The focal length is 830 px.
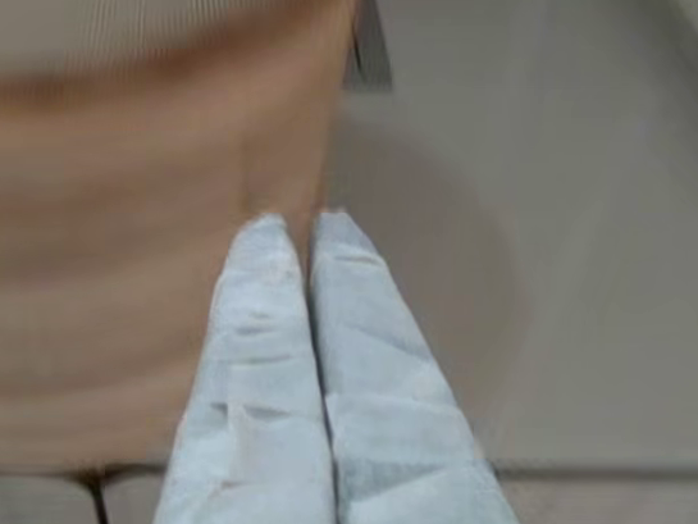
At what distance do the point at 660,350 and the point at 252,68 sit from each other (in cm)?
29.5

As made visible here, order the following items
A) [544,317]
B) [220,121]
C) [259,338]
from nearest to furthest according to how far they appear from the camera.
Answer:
[259,338] < [220,121] < [544,317]

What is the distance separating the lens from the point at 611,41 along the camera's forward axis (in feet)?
2.161

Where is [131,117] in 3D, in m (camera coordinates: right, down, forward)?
(-0.065, -0.043, 0.239)

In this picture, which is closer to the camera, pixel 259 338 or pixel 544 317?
pixel 259 338

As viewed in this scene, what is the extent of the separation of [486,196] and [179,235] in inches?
10.99

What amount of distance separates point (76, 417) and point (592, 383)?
0.841ft

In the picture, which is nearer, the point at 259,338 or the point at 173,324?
the point at 259,338

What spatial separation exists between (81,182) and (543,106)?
0.415 metres

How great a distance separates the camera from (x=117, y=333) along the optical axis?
1.004ft

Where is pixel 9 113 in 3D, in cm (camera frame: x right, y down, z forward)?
(-9.6, -4.2, 22.3)

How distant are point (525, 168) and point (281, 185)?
0.277 metres

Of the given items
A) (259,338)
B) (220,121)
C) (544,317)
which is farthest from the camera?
(544,317)

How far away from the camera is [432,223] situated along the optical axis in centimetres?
50.3

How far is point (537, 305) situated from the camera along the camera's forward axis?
0.469 meters

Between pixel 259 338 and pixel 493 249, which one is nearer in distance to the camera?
pixel 259 338

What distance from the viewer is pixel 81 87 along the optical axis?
22.8cm

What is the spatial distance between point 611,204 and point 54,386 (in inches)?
14.14

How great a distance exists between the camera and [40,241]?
0.258 metres

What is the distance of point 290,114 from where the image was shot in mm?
286

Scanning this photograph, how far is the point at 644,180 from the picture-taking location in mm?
549

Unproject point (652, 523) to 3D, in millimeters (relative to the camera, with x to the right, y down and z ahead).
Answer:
(157, 138, 460)

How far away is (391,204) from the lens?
1.681 feet
